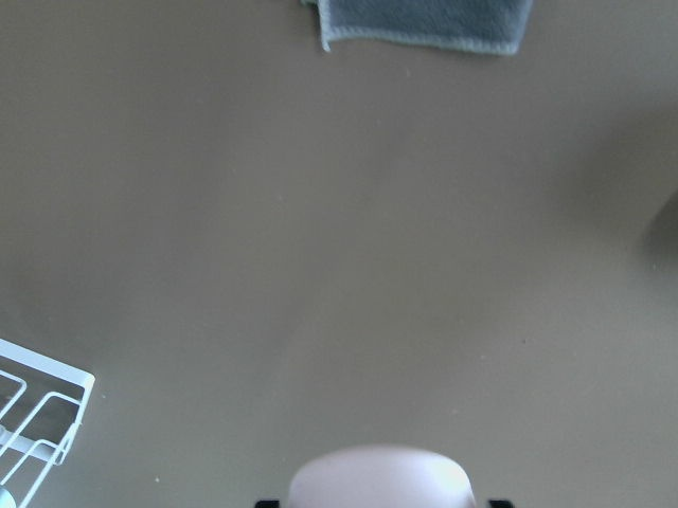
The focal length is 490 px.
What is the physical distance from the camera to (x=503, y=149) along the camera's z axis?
296 mm

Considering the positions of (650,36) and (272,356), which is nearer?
(650,36)

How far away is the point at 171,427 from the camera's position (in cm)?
45.9

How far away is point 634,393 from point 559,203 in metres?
0.194

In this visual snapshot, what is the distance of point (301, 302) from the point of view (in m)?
0.369

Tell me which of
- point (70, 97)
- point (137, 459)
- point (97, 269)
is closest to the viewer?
point (70, 97)

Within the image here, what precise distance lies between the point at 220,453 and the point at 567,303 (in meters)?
0.344

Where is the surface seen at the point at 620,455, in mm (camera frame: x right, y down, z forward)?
(250, 182, 436)

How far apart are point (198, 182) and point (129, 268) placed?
0.095m

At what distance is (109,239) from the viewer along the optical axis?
0.352 metres

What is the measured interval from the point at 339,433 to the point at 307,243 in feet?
0.662

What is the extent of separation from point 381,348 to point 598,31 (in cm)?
25.5

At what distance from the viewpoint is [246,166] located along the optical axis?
1.031 feet

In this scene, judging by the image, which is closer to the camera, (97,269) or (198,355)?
(97,269)

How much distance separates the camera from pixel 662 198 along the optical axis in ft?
1.002

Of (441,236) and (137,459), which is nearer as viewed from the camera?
(441,236)

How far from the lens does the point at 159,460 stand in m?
0.489

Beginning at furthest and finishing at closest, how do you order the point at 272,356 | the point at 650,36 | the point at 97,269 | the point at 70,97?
the point at 272,356 → the point at 97,269 → the point at 70,97 → the point at 650,36

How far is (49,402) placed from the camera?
0.450m

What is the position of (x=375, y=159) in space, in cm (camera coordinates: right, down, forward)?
(2.2, -5.8, 30.5)

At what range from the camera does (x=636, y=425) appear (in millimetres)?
415

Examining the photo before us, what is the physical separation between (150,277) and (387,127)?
208mm

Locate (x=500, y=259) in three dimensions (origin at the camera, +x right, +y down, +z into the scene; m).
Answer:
(0.110, 0.005, 0.338)
